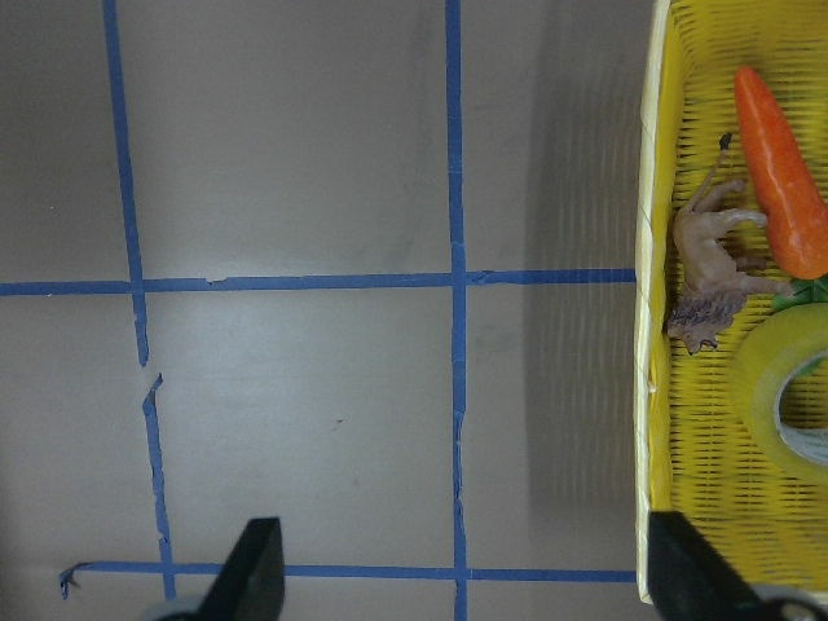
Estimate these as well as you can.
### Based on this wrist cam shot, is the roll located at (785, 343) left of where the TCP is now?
no

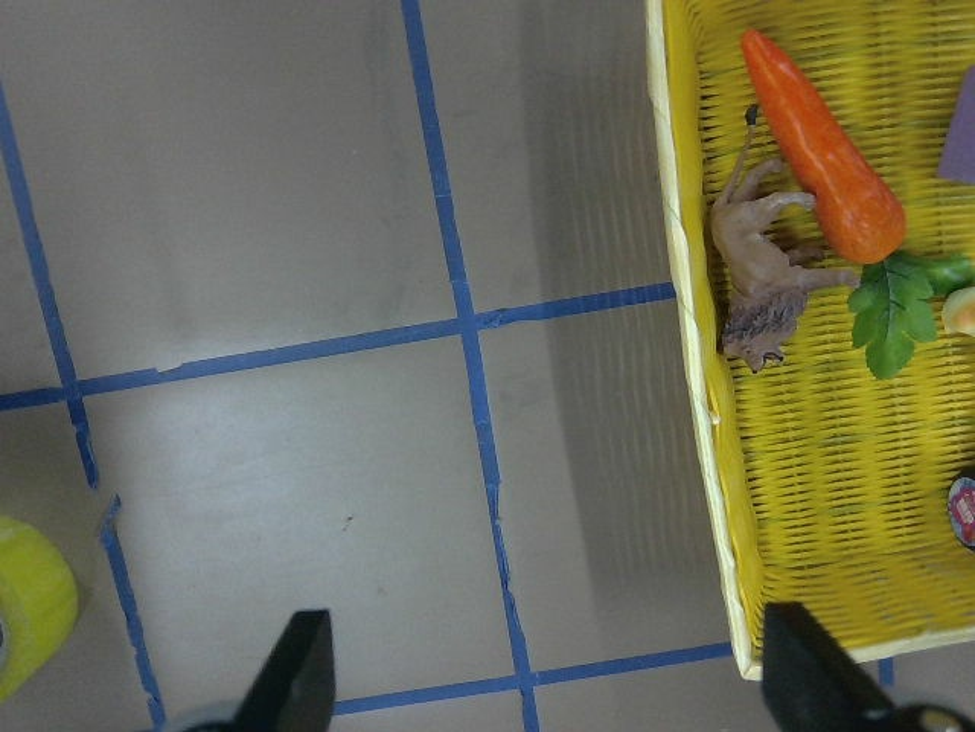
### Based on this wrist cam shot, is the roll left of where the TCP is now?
yes

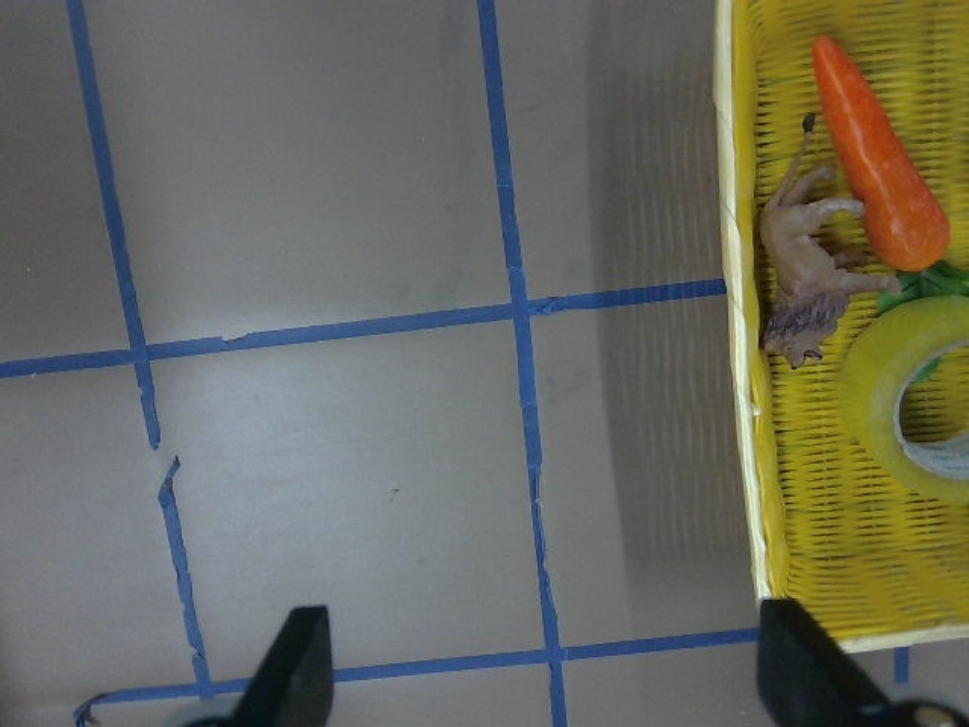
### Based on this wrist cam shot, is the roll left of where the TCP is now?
no

